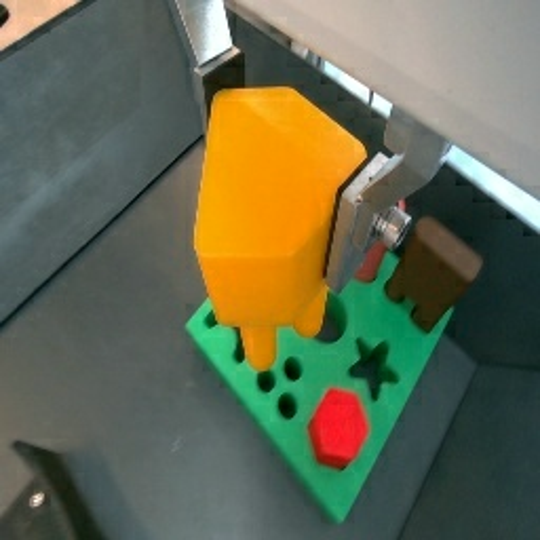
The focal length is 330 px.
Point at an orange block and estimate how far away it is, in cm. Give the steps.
Location: (277, 163)
Edge pixels: (196, 214), (327, 238)
Span in the image = sqrt((327 - 196)^2 + (238 - 214)^2) = 133 px
True span: about 4.6 cm
Distance = focal length * true span / span in the image = 330 * 4.6 / 133 = 11.4 cm
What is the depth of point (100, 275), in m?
0.475
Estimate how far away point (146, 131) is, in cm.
52.8
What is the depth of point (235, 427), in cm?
39.6
